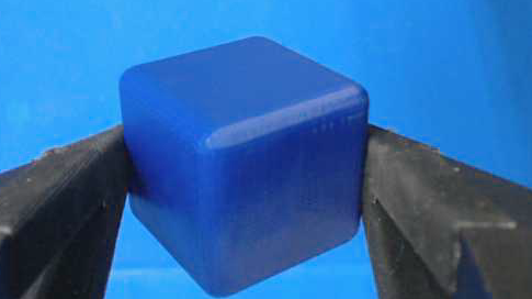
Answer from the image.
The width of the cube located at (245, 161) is 5cm.
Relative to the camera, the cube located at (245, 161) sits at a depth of 12cm.
